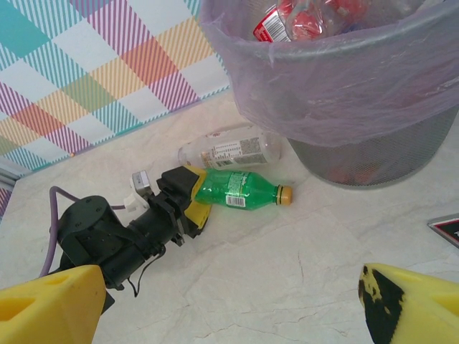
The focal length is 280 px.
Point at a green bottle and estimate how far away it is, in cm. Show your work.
Location: (237, 190)
Edge pixels: (240, 208), (246, 171)
Size in the image = √((246 − 240)² + (208 − 171)²) = 37 px
Physical size ≈ 5.8 cm
Distance from the camera = focal length × physical size ÷ size in the image = 280 × 5.8 ÷ 37 = 43.9 cm
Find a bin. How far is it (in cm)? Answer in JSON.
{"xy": [344, 79], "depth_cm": 19.2}
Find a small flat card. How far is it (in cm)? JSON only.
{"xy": [448, 227], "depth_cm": 33.5}
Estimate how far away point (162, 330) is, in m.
0.44
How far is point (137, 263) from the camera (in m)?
0.35
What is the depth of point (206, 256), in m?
0.46
